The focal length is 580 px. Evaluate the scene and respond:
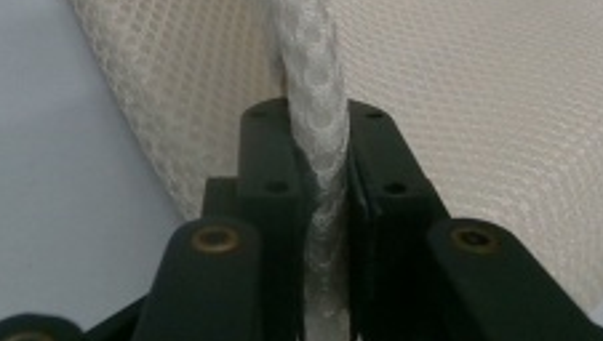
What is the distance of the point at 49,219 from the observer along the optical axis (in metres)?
0.126

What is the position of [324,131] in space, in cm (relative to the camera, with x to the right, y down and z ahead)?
(0.3, -0.6, 8.8)

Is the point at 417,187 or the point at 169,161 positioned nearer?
the point at 417,187

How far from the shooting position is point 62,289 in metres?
0.123

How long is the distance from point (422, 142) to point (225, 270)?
0.119 m

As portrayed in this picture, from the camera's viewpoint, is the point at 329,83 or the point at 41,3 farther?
the point at 41,3

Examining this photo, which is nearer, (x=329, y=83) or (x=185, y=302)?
(x=185, y=302)

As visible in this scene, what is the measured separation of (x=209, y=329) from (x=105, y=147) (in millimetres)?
89

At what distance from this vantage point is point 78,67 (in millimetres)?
137

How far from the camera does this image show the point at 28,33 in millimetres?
138

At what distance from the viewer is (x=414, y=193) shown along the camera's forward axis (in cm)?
7.8

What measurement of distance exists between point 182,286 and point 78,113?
0.089 m

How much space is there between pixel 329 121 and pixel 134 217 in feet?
0.214

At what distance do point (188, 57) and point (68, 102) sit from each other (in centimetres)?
3.2

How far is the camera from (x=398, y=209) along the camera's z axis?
7.6 centimetres

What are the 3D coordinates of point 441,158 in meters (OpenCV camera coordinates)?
(0.041, -0.004, 0.175)

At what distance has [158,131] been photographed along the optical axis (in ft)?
0.415

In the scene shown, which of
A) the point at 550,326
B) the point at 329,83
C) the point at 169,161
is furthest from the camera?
the point at 169,161

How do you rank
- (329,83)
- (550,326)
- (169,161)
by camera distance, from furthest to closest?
(169,161) > (329,83) > (550,326)

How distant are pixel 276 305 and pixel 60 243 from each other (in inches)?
2.63

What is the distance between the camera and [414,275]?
78 millimetres

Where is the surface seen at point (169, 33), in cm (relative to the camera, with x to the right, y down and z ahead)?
(-3.2, -3.3, 13.6)

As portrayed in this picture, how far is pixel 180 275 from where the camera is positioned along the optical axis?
0.064 meters
